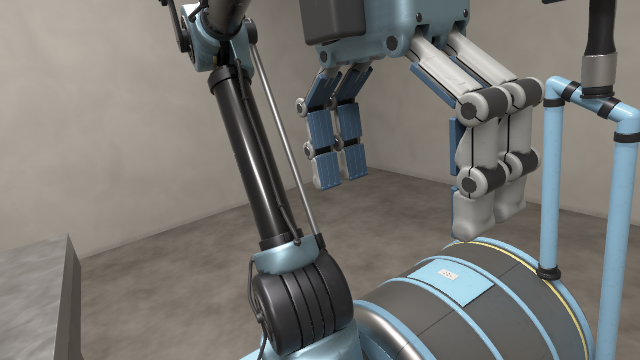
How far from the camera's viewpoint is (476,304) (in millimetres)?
743

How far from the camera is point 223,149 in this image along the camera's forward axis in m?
3.391

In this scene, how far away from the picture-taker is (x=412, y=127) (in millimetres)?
3477

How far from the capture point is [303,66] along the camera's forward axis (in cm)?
369.2

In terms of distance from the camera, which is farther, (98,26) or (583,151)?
(98,26)

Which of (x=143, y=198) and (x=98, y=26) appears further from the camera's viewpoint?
(x=143, y=198)

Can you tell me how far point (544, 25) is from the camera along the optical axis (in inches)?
90.28

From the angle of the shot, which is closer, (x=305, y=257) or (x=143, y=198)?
(x=305, y=257)

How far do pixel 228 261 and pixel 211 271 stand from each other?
140 millimetres

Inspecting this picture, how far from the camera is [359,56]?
0.684 feet

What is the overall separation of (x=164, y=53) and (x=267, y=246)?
9.569 ft

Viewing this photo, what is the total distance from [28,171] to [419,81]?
3.190m

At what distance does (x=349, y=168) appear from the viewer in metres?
0.296

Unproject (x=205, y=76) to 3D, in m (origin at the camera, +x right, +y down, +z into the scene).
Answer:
(-1.010, -0.913, 3.190)

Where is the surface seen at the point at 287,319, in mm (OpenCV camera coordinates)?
(-47, 204, 528)

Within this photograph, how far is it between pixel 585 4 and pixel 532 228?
4.454 feet

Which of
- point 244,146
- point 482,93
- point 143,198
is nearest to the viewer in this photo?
point 482,93

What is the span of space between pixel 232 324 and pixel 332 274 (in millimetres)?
1489

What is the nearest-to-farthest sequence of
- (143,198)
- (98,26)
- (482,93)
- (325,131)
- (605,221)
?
(482,93), (325,131), (605,221), (98,26), (143,198)

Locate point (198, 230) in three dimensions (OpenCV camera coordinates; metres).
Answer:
(-1.051, 0.437, 3.126)

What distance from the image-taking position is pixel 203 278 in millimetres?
2337

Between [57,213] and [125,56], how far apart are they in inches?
52.04

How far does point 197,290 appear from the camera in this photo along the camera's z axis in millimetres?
2211
